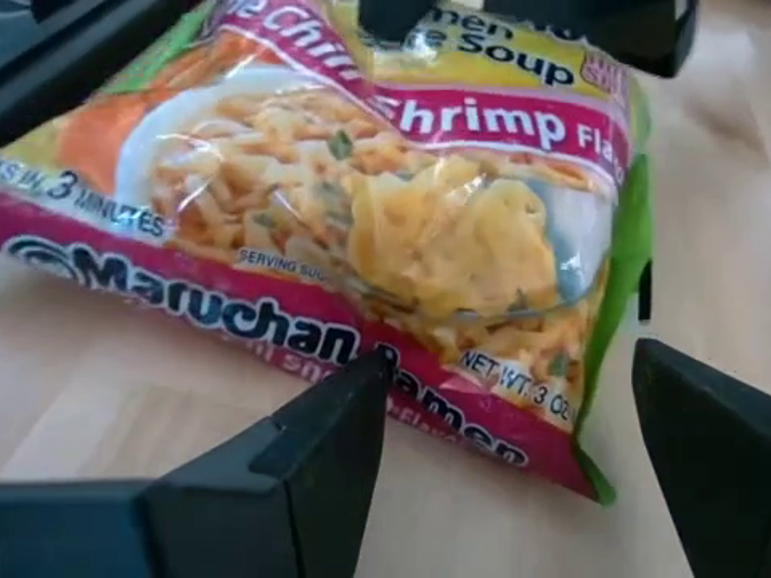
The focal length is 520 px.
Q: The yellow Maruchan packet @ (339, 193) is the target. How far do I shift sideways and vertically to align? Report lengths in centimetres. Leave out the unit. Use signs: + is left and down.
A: (3.2, -3.8)
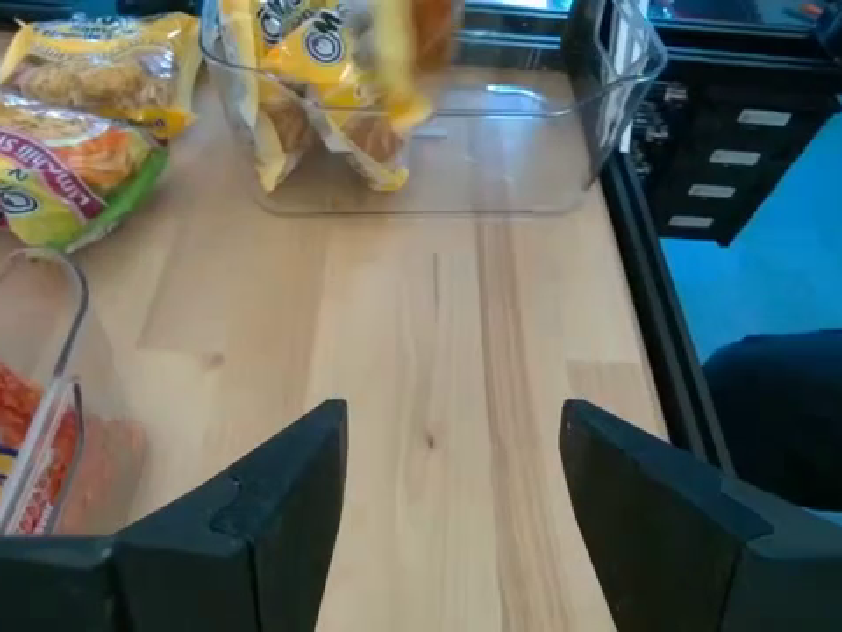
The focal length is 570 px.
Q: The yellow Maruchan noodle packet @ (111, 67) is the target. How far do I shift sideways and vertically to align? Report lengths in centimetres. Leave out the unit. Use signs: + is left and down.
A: (21.0, -8.8)
